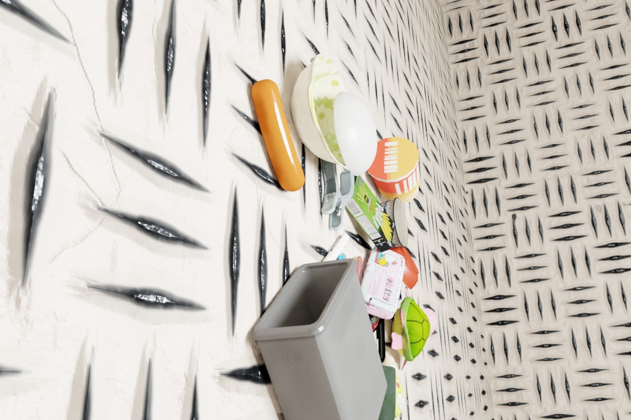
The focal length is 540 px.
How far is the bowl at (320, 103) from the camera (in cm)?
91.2
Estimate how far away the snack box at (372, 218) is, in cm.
109.2
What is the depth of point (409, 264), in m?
1.239
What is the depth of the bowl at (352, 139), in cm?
93.8
